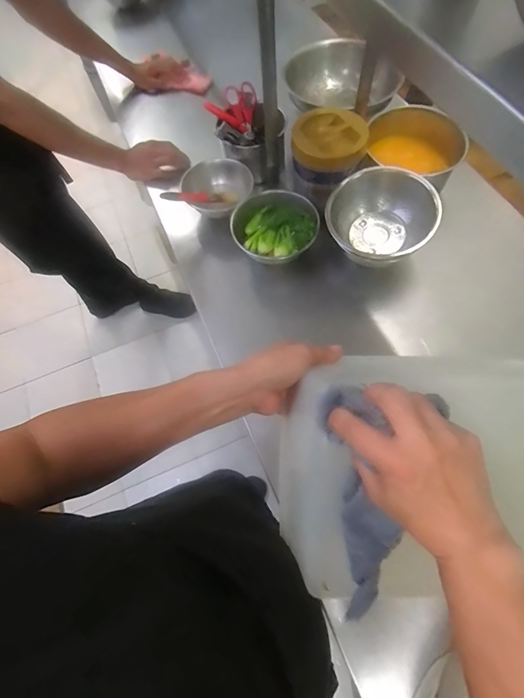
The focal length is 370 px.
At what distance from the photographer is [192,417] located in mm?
381

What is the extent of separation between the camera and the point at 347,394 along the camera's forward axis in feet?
1.060

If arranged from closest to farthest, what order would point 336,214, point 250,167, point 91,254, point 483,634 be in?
point 483,634
point 336,214
point 250,167
point 91,254

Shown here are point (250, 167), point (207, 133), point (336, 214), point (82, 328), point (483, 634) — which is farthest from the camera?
point (82, 328)

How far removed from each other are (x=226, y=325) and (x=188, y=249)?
0.187 meters

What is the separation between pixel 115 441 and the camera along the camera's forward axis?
354mm

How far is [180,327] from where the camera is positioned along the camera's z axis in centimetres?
180.9

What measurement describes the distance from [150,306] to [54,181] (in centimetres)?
75.2

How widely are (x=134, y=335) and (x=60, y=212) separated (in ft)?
2.381

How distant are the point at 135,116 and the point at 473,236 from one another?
95.1 centimetres

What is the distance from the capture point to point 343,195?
0.716 m

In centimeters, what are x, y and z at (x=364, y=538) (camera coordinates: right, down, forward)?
(9.5, 17.4, 34.1)

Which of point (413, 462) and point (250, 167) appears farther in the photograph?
point (250, 167)

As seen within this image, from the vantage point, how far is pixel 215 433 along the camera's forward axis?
1482 mm

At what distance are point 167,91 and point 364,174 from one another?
0.756 meters

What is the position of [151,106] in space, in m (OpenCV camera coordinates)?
(-0.321, -0.704, 1.055)

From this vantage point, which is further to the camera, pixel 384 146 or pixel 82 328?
pixel 82 328

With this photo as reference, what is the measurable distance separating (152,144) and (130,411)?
0.778 meters

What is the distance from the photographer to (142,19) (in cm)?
131.1

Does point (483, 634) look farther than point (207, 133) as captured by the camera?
No

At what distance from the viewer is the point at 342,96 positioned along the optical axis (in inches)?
35.90

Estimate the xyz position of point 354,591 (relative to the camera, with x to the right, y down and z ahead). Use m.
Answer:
(0.090, 0.237, 0.362)

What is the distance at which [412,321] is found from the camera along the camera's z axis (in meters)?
0.724
